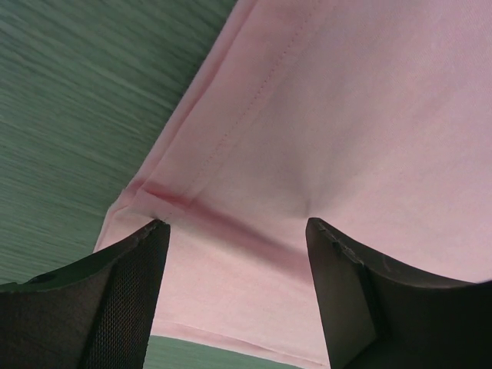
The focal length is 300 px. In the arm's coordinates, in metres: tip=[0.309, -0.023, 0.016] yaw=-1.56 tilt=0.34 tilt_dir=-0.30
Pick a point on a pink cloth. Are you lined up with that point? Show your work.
Pink cloth: at (342, 111)
Spot straight below the gripper: (238, 217)
Gap right in the image: about 0.045 m
Gap up in the image: about 0.055 m
Image right, in the arm's axes = (cos(yaw), sin(yaw)) = (cos(-1.56), sin(-1.56)) = (0.011, -1.000)
Image up, in the arm's axes = (-sin(yaw), cos(yaw)) = (1.000, 0.011)
Move = gap right * image right + gap up * image up = 0.045 * (0.011, -1.000) + 0.055 * (1.000, 0.011) = (0.055, -0.044) m
New position = tip + move = (0.309, -0.023) + (0.055, -0.044) = (0.364, -0.067) m
Length of the move = sqrt(0.055^2 + (-0.044)^2) = 0.070 m
Lined up (within 0.02 m)? 0.070 >= 0.02, so no
